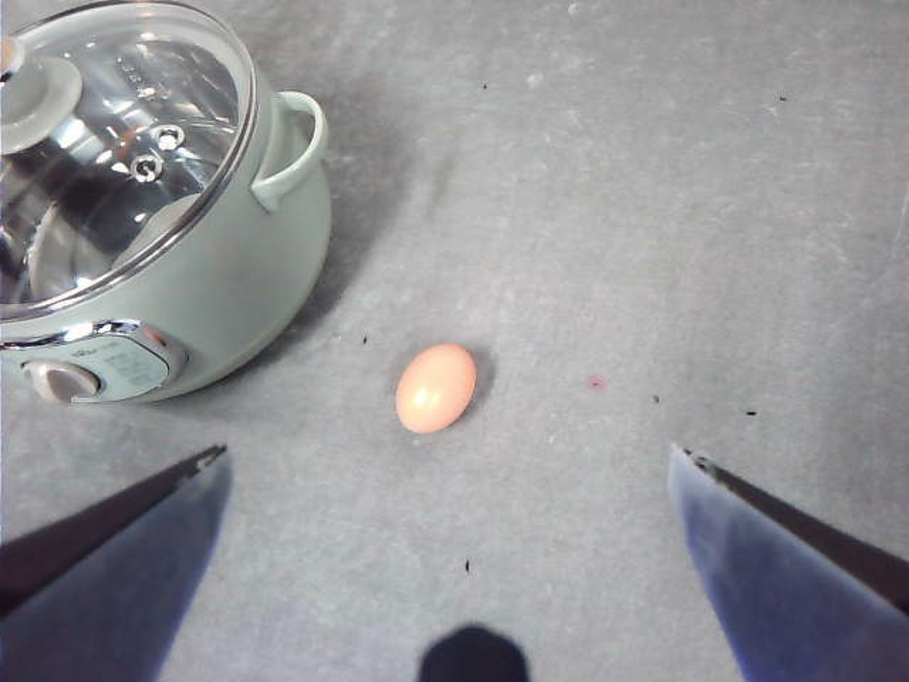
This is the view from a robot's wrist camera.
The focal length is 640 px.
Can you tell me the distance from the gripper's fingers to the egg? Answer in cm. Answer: 25.3cm.
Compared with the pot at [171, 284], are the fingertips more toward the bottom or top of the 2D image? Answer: Bottom.
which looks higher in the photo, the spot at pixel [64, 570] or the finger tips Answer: The finger tips.
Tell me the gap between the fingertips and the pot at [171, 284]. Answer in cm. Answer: 27.8cm.
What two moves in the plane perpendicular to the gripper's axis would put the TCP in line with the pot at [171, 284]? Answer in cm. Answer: 15.8cm left, 2.5cm down.
